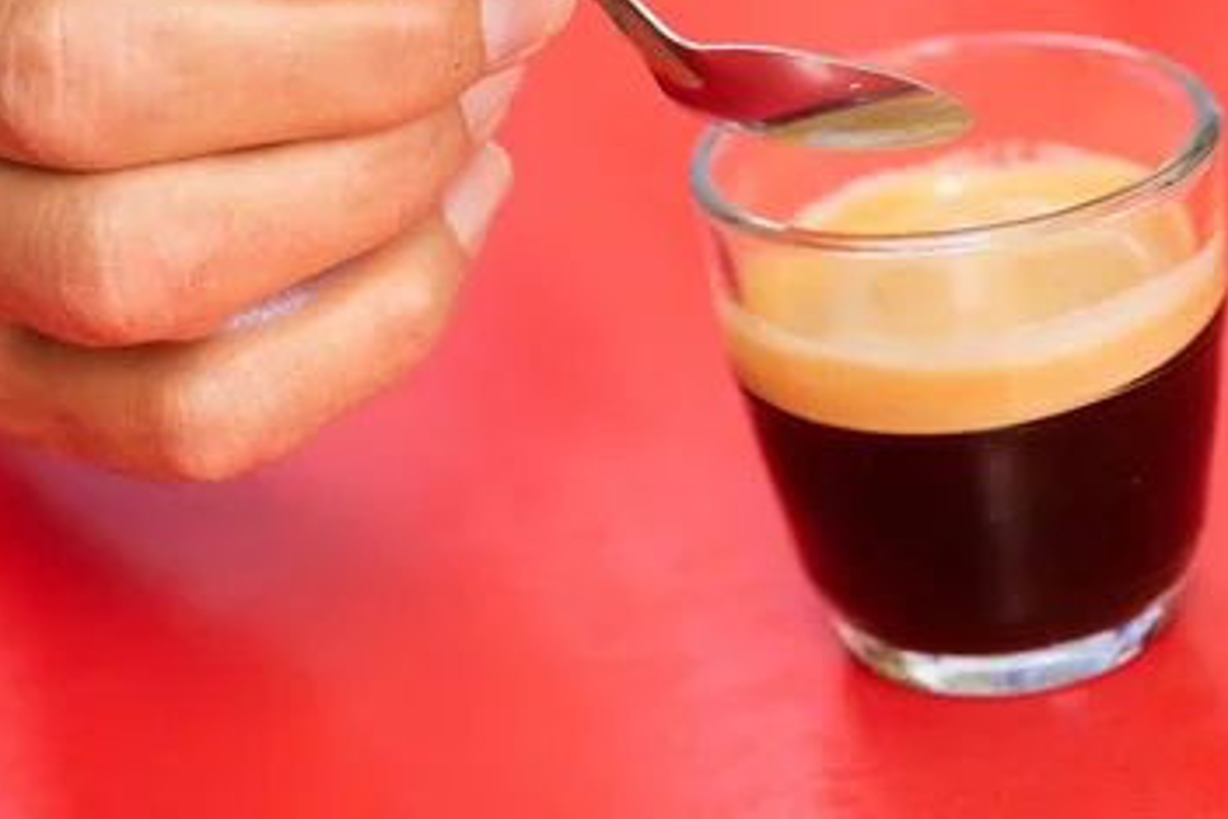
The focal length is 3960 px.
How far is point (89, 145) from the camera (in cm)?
42.8
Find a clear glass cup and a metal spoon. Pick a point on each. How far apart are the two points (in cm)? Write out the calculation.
Clear glass cup: at (984, 358), depth ≈ 42.4 cm
Metal spoon: at (715, 68), depth ≈ 45.8 cm
Difference across the image ≈ 4.1 cm
Depth difference = 45.8 - 42.4 = 3.4 cm
Total distance = √(difference across the image² + depth difference²) = √(4.1² + 3.4²) = 5.3 cm
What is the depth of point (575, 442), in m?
0.49
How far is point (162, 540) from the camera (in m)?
0.48
